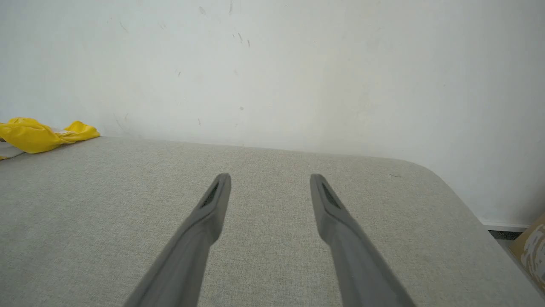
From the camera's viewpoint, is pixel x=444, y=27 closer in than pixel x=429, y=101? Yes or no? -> yes
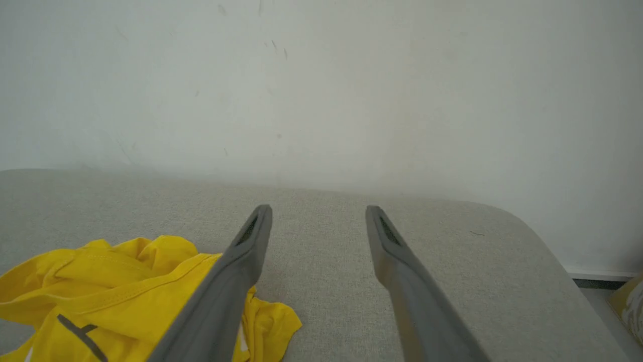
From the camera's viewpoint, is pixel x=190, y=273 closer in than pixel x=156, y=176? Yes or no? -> yes
